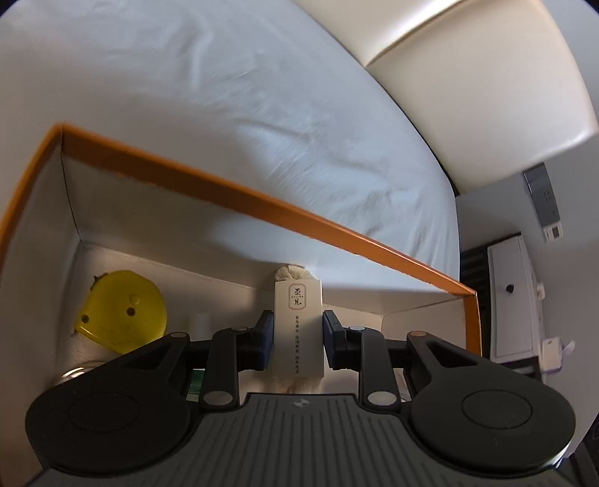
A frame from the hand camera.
What's the as-the-crow-flies distance from the white nightstand at (513, 296) to the slim cream carton at (298, 329)? Give it in cm. Digits only.
80.1
I want to know how far the point at (191, 147) is from the yellow tape measure at (122, 313). Give it in cm. Digits only.
14.8
What's the distance between the point at (145, 110) and the point at (354, 36)? Give it in cm. Digits only.
55.8
Which object lies further away from the lens, the slim cream carton at (298, 329) or the white nightstand at (513, 296)?
white nightstand
